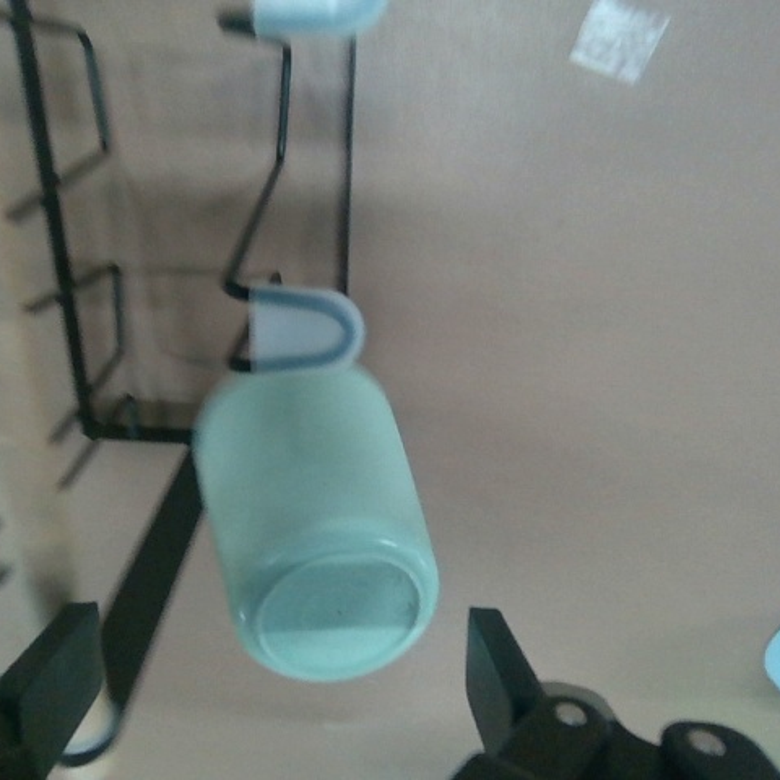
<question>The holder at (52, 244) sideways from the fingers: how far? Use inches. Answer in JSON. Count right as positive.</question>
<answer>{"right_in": -4}</answer>
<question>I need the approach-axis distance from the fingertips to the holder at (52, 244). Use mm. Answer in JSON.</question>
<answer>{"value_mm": 133}</answer>
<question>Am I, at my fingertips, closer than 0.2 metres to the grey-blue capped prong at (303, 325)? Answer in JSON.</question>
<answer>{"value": true}</answer>
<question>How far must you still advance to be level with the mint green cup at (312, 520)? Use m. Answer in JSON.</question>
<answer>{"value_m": 0.01}</answer>
